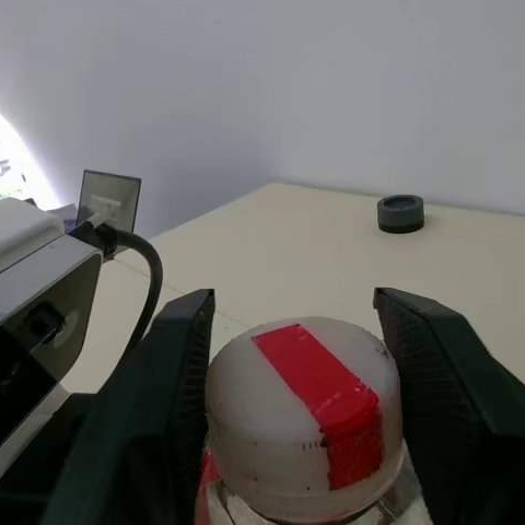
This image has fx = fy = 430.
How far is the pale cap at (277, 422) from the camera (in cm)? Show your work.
Physical size ≈ 3.5 cm
Edge pixels: (209, 428), (400, 413)
Size in pixels = √((400 - 209)² + (428 - 413)²) = 192 px
Depth = focal length · physical size / size in pixels = 430 · 3.5 / 192 = 7.8 cm
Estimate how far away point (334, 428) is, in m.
0.07
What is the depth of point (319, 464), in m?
0.07
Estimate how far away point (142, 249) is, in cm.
16.3
